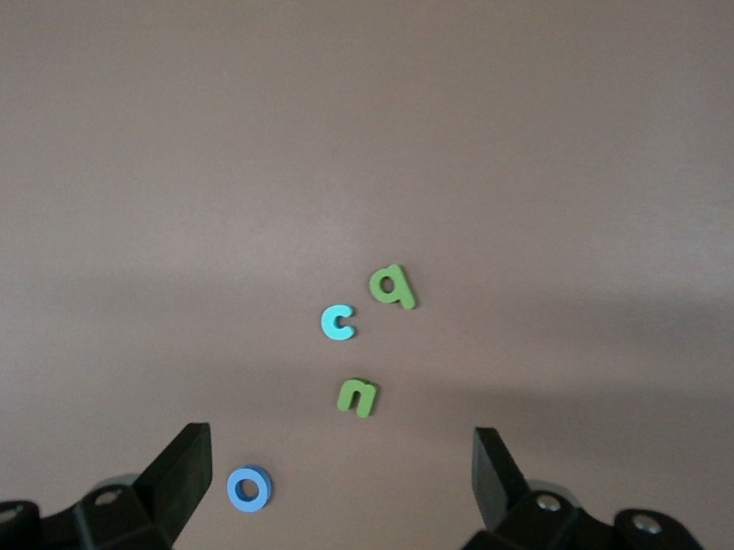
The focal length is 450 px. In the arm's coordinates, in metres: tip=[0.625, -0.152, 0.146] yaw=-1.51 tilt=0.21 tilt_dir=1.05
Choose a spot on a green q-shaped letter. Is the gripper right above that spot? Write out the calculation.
Green q-shaped letter: at (392, 285)
Going straight down, the gripper lands at: (394, 373)
Error right in the picture ≈ 0.001 m
Error up in the picture ≈ 0.061 m
Picture right, in the arm's axes = (cos(yaw), sin(yaw)) = (cos(-1.51), sin(-1.51)) = (0.061, -0.998)
Picture up, in the arm's axes = (-sin(yaw), cos(yaw)) = (0.998, 0.061)
Move = error right × picture right + error up × picture up = 0.001 × (0.061, -0.998) + 0.061 × (0.998, 0.061) = (0.061, 0.003) m
New position = tip + move = (0.625, -0.152) + (0.061, 0.003) = (0.686, -0.149) m
Distance to move = √(0.061² + 0.003²) = 0.061 m
Lined up (within 0.02 m)? 0.061 ≥ 0.02, so no
